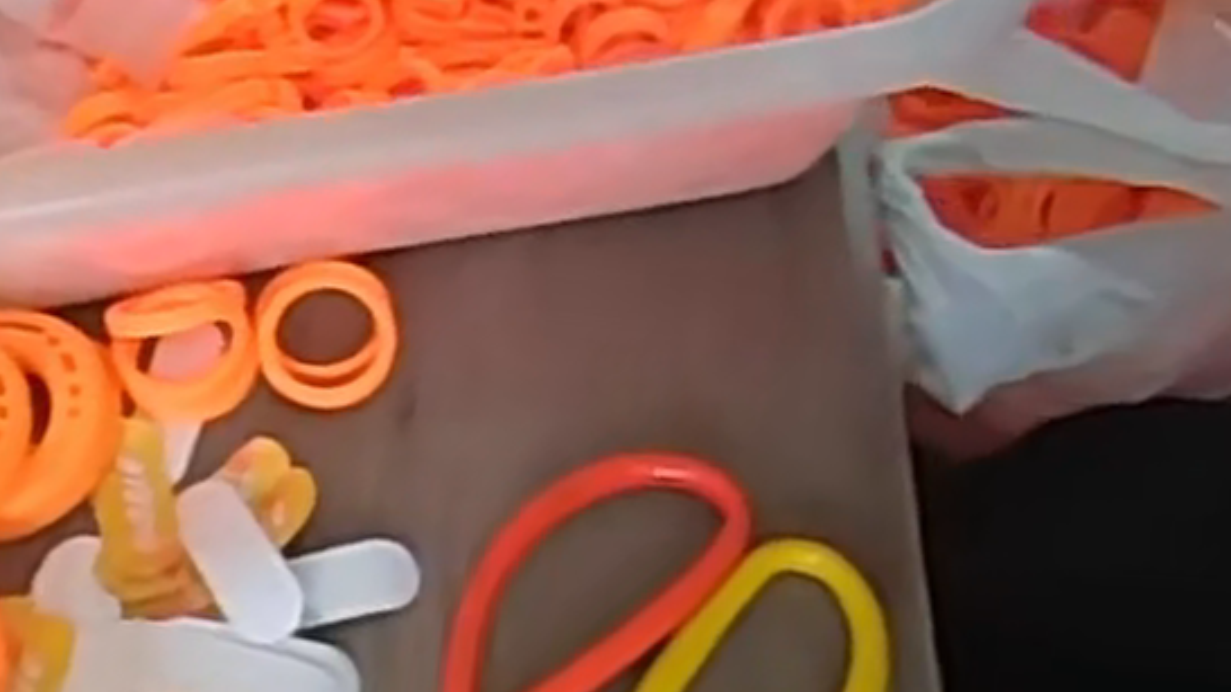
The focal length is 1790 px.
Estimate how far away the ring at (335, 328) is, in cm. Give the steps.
Opposite edges: (326, 259), (326, 415)
Actual size ≈ 4.0 cm
Size in the image = 415 - 259 = 156 px
Distance from the camera = focal length × actual size / size in the image = 1790 × 4.0 / 156 = 45.9 cm
